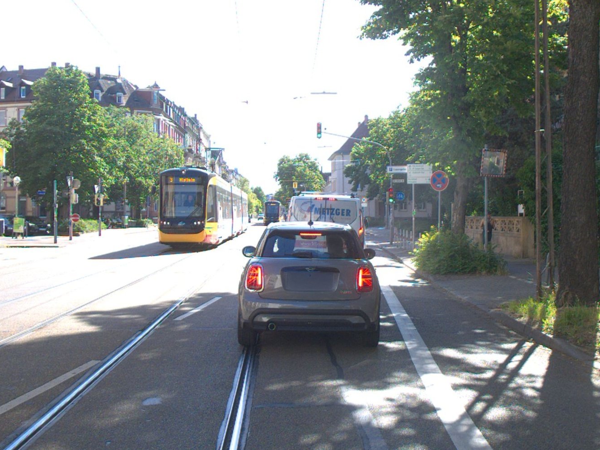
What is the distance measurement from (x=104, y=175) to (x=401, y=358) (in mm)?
57719

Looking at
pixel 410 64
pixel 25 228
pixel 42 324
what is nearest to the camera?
pixel 42 324

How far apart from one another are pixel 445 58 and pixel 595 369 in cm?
1180

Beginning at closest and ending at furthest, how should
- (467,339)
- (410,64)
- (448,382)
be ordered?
(448,382) → (467,339) → (410,64)

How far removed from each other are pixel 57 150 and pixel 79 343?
53.7 m

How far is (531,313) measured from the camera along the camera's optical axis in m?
11.0

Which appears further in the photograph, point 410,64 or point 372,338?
point 410,64

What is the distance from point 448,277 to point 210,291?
7202 mm

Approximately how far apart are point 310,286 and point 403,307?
4.88m

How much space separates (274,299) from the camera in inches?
327

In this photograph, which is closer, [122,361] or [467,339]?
[122,361]

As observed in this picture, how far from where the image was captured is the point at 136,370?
287 inches

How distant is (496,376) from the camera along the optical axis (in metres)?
7.26

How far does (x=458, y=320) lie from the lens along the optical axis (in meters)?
11.4

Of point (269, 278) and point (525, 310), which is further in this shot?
point (525, 310)

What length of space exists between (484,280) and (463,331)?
8.03 metres

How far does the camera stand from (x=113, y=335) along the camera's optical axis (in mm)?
9420

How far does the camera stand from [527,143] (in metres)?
26.3

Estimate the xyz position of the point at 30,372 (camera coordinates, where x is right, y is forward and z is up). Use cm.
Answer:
(-262, 719, -137)

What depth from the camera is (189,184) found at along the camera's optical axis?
31.8m

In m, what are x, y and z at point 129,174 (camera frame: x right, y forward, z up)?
(-16.57, 71.55, 4.72)

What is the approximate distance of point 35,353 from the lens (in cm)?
821

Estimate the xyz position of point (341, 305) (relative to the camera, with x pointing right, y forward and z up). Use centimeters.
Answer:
(47, 820, -86)
